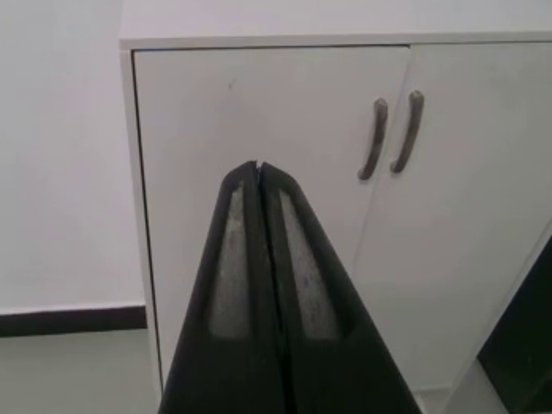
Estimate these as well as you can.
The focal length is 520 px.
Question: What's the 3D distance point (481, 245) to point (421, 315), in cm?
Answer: Point (481, 245) and point (421, 315) sit about 13.3 cm from each other.

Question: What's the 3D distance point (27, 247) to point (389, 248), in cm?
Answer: Point (27, 247) and point (389, 248) sit about 58.9 cm from each other.

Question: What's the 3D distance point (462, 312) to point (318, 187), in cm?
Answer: Point (462, 312) and point (318, 187) sit about 32.8 cm from each other.

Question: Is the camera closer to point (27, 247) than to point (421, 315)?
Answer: no

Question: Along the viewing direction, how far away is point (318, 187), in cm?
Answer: The camera depth at point (318, 187) is 52.2 cm.

